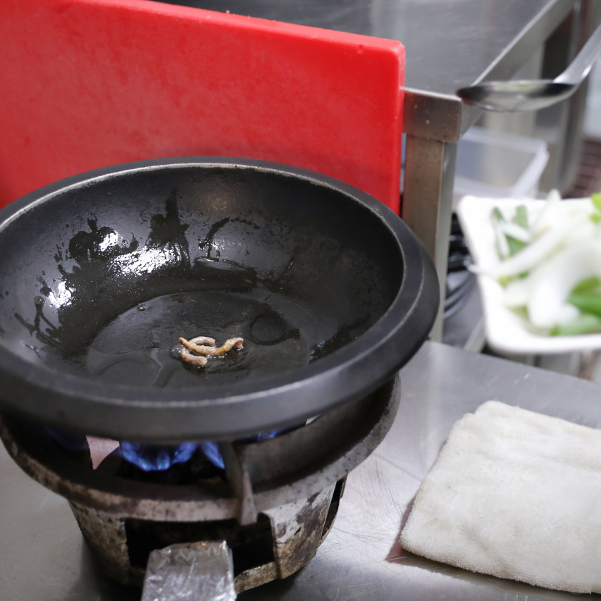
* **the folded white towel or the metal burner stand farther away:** The folded white towel.
